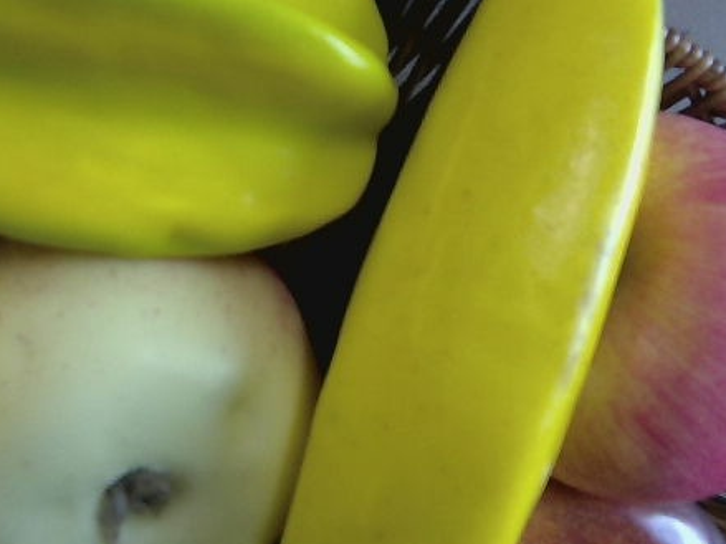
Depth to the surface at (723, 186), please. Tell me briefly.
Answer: The depth of the surface at (723, 186) is 142 mm.
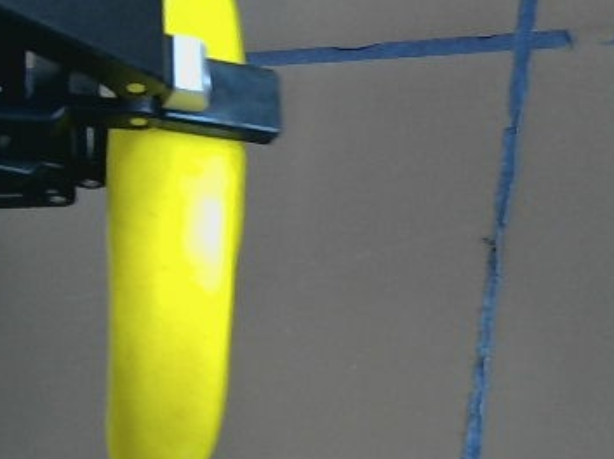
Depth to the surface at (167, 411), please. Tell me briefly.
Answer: The depth of the surface at (167, 411) is 231 mm.
